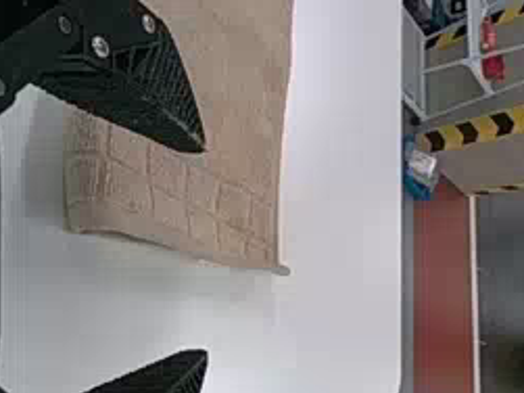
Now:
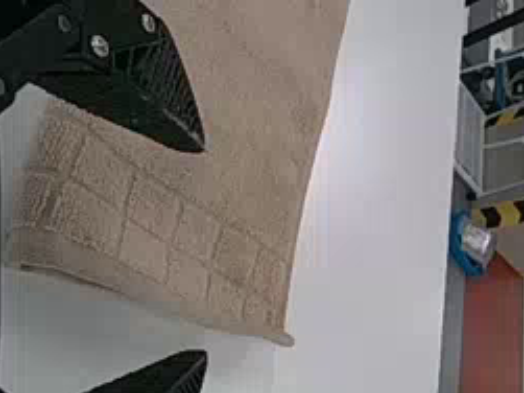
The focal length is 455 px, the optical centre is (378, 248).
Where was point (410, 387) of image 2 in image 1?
[379, 302]
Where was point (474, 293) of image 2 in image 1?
[423, 216]
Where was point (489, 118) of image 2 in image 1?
[429, 38]
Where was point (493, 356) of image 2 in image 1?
[444, 273]
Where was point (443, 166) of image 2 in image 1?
[393, 106]
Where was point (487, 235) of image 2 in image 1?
[432, 159]
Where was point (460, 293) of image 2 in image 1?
[410, 217]
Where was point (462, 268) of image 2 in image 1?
[411, 193]
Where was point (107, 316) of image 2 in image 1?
[145, 264]
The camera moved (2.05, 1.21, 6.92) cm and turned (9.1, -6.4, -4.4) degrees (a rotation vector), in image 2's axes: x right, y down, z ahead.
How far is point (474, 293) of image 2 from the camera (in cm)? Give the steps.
Same point in image 1: (423, 216)
Lens distortion: small
Corrected for the turn = (423, 216) rotated by (-9.1, 6.4, 4.4) degrees = (475, 294)
Shift in x = 475 - 474 = 1 px, too small to triangulate
Depth: about 247.7 cm
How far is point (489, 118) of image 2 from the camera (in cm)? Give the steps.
Same point in image 1: (429, 38)
Lens distortion: small
Corrected for the turn = (429, 38) rotated by (-9.1, 6.4, 4.4) degrees = (490, 123)
Shift in y = 123 - 118 = 5 px, too small to triangulate
Depth: about 268.5 cm
